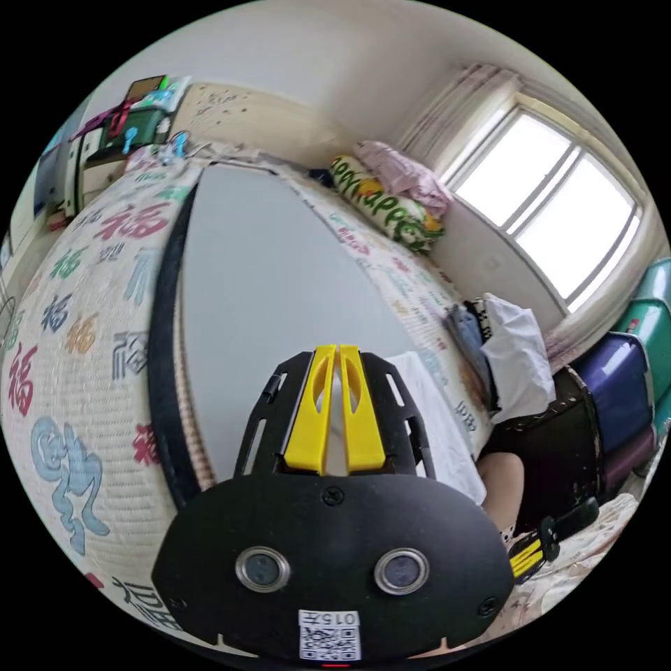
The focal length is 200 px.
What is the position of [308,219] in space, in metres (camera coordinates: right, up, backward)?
(-0.147, 0.628, -0.882)

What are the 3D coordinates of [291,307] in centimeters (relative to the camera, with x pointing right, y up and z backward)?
(-11.4, 8.7, -47.4)

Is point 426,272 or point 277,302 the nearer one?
point 277,302

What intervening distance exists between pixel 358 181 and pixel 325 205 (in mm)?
719

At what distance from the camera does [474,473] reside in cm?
45.3

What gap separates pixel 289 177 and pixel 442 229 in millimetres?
1665

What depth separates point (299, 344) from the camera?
42.3 centimetres

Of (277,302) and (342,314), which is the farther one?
(342,314)

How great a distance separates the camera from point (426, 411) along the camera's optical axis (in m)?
0.49

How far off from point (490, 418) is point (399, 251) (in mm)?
1387

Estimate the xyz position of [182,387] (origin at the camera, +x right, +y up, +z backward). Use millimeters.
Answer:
(-255, -74, -260)

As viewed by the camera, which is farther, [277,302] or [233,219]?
[233,219]

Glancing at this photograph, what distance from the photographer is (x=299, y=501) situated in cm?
4.5

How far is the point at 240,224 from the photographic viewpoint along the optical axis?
22.93 inches

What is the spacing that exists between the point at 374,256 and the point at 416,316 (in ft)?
1.50

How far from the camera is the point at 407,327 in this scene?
74.0 cm

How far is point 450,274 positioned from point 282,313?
6.903ft

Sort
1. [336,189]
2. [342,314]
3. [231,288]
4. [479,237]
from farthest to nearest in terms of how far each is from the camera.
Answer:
[336,189] → [479,237] → [342,314] → [231,288]

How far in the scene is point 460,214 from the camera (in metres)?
1.61

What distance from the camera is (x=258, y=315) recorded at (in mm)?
411

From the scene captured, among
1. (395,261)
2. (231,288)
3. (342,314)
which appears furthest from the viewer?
(395,261)

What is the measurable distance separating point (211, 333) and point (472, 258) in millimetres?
2278

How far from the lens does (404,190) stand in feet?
4.52
